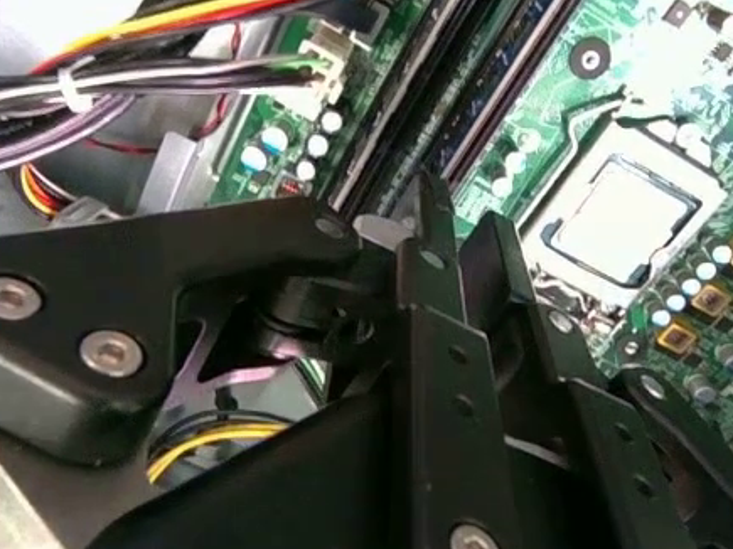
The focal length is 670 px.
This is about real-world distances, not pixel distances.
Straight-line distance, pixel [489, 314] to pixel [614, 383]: 0.027 m.
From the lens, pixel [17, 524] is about 0.070 m away.
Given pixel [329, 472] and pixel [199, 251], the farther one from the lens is pixel [199, 251].
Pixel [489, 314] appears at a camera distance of 0.134 m.
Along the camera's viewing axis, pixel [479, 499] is 0.070 m out.
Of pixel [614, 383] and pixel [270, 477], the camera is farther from pixel [614, 383].
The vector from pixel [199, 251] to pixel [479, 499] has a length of 0.052 m.
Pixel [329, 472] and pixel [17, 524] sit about 0.032 m from each other.
